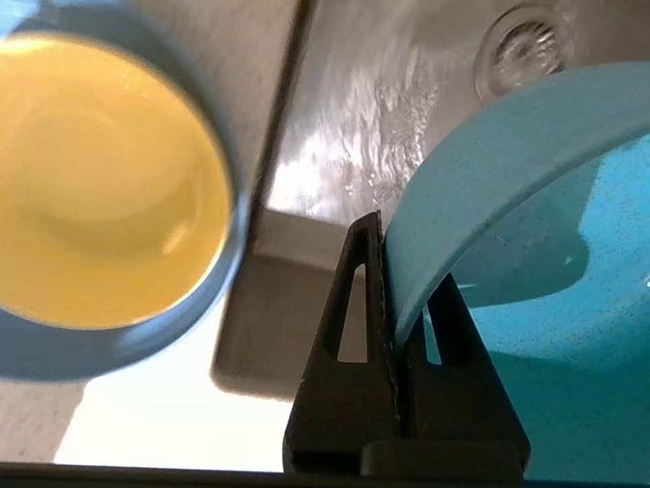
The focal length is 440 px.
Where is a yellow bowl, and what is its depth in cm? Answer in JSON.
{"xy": [70, 187], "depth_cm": 20.8}
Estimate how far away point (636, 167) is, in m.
0.132
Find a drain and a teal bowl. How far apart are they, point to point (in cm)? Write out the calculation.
Drain: pixel (525, 49), depth ≈ 44.2 cm
Teal bowl: pixel (588, 200), depth ≈ 14.1 cm
Offset across the image ≈ 21.5 cm
Depth offset = 44.2 - 14.1 = 30.1 cm
Total distance = √(offset across the image² + depth offset²) = √(21.5² + 30.1²) = 37.0 cm
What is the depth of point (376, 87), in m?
0.434
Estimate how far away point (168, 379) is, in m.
0.273
